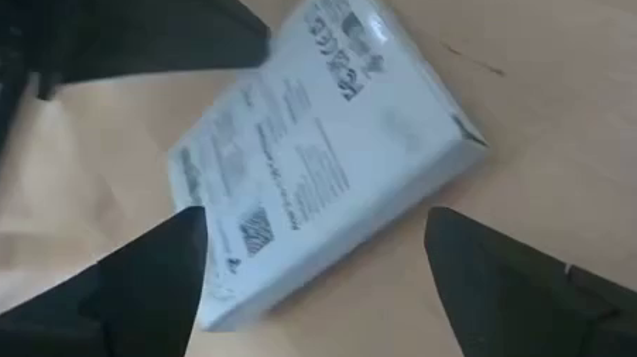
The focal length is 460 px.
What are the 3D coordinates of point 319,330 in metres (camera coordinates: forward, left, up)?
(0.157, 0.000, -0.051)

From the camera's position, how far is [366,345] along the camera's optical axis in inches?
5.75

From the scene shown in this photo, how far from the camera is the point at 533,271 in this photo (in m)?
0.08

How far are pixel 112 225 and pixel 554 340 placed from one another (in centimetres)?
23.8

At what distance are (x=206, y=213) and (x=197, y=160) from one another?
0.078 ft

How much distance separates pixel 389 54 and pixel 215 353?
5.34 inches

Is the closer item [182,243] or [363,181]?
[182,243]

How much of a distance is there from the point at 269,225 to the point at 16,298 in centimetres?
28.8

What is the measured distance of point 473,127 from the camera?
0.13m

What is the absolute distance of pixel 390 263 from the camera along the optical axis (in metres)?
0.14

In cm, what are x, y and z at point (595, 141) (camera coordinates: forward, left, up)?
(11.4, -6.5, 0.9)

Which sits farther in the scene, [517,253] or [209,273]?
[209,273]

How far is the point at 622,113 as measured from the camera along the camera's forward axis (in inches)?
4.36

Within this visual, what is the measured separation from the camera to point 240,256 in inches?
6.28

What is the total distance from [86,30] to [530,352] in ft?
0.48

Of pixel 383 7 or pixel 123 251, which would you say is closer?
pixel 123 251

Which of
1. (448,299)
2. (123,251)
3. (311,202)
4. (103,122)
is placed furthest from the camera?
(103,122)

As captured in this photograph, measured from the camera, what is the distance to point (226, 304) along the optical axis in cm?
15.9

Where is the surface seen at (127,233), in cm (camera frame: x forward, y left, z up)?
(24.2, 10.3, -3.0)

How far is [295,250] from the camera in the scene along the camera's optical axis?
5.75 inches

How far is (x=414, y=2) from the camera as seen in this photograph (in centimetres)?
14.7

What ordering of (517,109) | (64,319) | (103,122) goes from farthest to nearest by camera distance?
(103,122), (517,109), (64,319)

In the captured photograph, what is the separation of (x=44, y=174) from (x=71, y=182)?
0.05 metres
